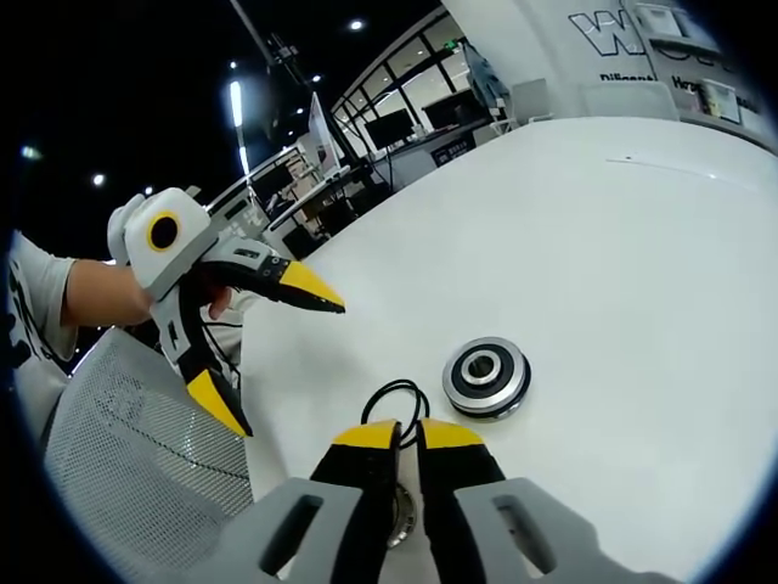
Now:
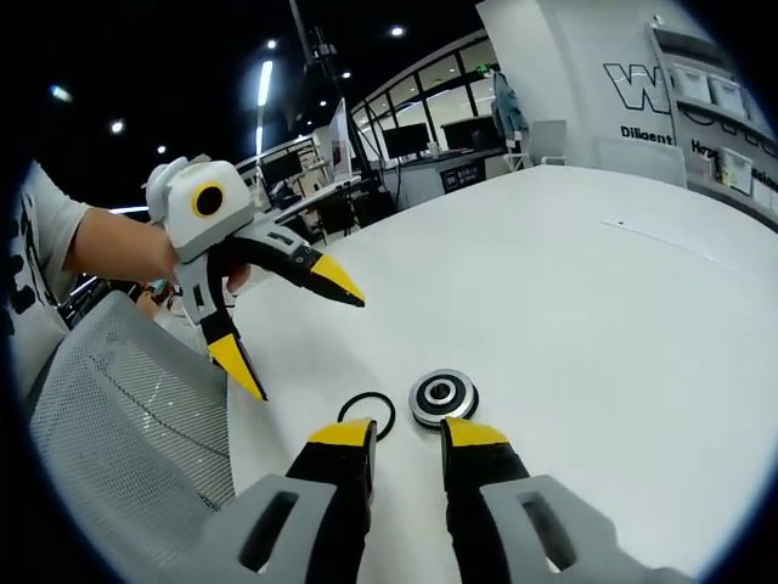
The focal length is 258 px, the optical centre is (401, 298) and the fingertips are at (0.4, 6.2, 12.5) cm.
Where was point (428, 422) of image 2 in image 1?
[468, 409]
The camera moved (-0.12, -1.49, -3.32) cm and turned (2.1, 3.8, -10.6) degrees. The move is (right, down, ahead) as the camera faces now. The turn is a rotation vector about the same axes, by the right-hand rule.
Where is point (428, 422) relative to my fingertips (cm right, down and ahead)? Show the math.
In image 1: (468, 409)
Lens distortion: small
Corrected for the turn = (468, 409) rotated by (-2.1, -3.8, 10.6) degrees = (429, 428)
Parallax in y = 428 − 422 = 6 px, too small to triangulate
Depth ≈ 14.0 cm
Right of the camera ≈ 1.6 cm
Down from the camera ≈ 7.4 cm
From the fingertips = (right, down, depth) − fingertips = (1.6, 7.4, 14.0) − (0.4, 6.2, 12.5) = (1.2, 1.2, 1.5) cm
Is that point where the fingertips would close? maybe
